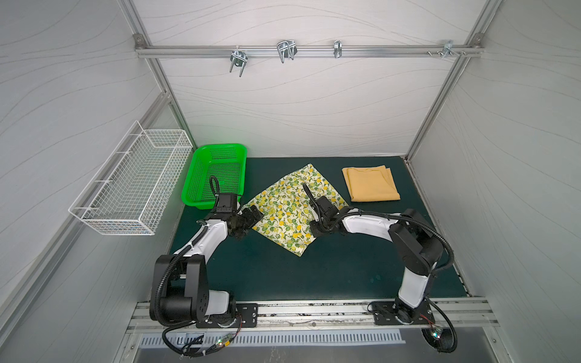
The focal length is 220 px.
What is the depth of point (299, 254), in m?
0.880
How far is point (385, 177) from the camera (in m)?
1.135
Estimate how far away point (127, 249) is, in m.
0.734
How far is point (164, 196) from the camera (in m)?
0.659
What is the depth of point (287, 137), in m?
1.156
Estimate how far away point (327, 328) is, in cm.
73.2
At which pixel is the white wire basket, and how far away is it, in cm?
(127, 194), 69.0 cm
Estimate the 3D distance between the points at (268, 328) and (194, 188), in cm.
67.6
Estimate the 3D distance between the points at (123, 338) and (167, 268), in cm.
53.6
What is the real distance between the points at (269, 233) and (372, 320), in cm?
48.1
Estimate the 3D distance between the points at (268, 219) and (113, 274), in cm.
53.9
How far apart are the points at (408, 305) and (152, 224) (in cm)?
75.8
